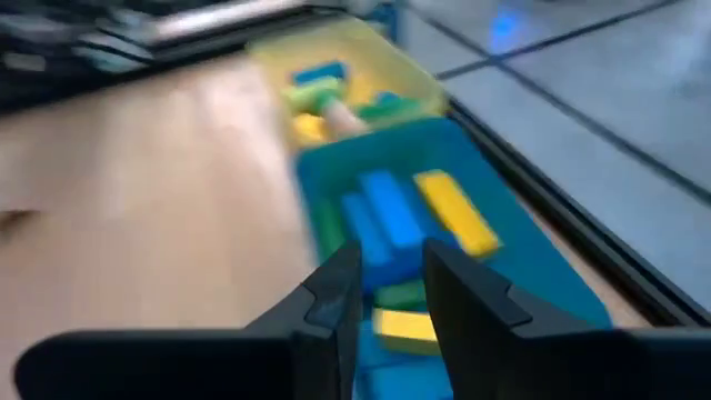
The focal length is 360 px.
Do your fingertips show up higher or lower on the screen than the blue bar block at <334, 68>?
lower
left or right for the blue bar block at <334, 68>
left
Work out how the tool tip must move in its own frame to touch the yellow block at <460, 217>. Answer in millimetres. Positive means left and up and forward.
[-65, -47, +139]
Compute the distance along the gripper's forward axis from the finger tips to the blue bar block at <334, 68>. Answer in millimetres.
336
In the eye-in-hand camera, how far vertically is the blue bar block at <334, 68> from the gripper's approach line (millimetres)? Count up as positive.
+50
